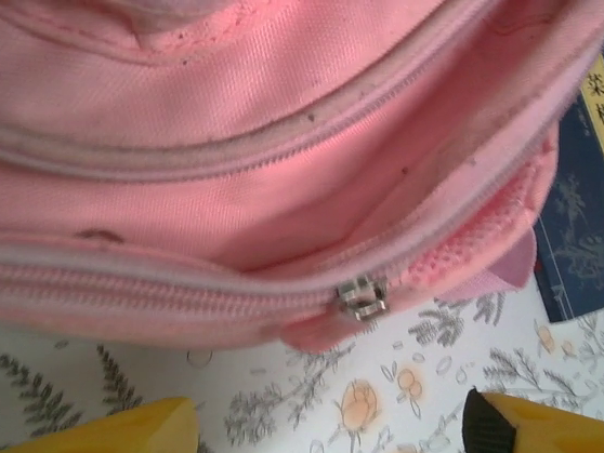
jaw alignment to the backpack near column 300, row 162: Left 0.8cm; up 4.9cm.
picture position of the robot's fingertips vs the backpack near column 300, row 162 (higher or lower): Lower.
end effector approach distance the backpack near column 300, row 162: 3.2cm.
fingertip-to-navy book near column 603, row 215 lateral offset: Right 17.3cm.
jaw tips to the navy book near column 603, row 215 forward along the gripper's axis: 18.1cm.
